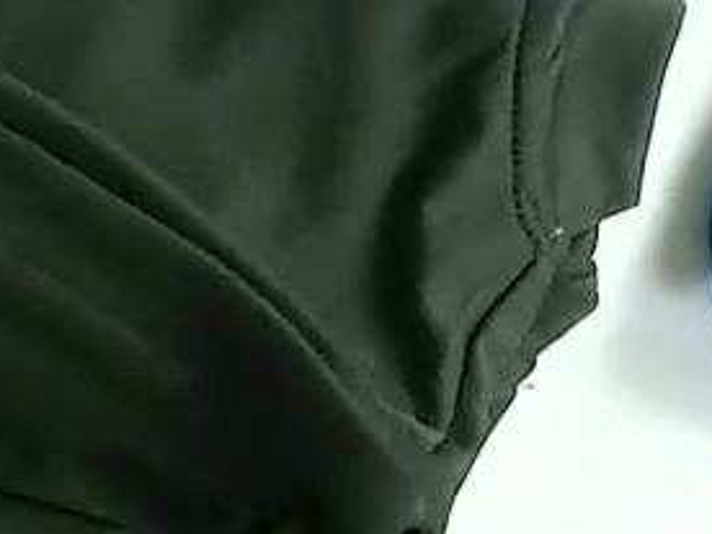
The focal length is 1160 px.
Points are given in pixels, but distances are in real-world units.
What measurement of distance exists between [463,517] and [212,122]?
0.086 meters

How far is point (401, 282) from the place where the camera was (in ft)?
0.679

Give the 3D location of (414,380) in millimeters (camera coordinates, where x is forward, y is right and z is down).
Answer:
(203, 10, 20)

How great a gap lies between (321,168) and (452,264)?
0.029 metres

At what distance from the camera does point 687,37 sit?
236 mm

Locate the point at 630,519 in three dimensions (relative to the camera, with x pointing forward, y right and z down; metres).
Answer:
(0.220, 0.053, 0.049)

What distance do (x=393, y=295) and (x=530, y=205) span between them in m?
0.030

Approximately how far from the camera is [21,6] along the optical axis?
8.13 inches

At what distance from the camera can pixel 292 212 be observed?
0.208m

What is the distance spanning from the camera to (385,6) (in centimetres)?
21.5

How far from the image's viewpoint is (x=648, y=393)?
22.4 cm

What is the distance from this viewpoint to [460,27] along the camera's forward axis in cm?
21.6

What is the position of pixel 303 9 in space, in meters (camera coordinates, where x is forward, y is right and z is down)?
(0.215, -0.009, -0.046)

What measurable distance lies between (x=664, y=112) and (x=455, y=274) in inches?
2.36

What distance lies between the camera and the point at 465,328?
206 mm

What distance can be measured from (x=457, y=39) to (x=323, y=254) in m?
0.047

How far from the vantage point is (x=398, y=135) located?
213mm

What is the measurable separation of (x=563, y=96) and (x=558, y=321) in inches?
1.63
